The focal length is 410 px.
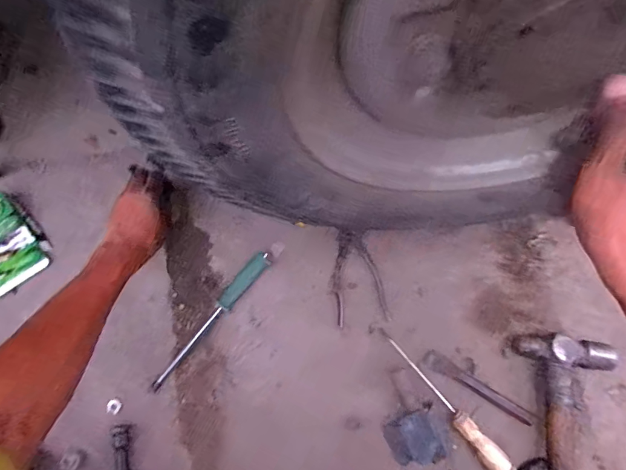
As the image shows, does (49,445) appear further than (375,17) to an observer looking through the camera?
Yes

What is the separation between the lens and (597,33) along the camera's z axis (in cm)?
23.7

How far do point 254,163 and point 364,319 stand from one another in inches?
15.25

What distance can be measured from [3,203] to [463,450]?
2.523 ft

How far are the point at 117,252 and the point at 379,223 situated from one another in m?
0.306

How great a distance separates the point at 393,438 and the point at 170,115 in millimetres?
530

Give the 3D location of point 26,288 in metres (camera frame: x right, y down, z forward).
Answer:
(-0.447, 0.084, 0.622)

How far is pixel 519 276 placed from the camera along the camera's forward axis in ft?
2.117

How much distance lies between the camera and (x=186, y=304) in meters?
0.625

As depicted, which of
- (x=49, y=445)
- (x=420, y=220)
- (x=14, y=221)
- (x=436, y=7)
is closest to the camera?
(x=436, y=7)

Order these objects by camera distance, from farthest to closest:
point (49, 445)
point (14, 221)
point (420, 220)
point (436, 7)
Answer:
point (14, 221) → point (49, 445) → point (420, 220) → point (436, 7)

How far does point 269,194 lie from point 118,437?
44.4cm

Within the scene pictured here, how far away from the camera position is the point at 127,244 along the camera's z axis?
0.501m

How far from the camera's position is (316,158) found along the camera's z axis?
0.324 metres

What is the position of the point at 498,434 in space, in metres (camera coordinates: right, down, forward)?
(0.252, 0.272, 0.573)

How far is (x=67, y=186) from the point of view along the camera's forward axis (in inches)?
25.04

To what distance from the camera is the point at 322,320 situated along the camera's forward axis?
62.2 cm

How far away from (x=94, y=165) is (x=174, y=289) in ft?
0.803

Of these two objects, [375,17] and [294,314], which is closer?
[375,17]

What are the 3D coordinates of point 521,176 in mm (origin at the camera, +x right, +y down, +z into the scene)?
(197, -55, 400)

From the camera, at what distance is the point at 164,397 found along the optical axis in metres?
0.587

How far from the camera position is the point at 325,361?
1.999ft

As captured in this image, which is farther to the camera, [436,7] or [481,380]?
[481,380]
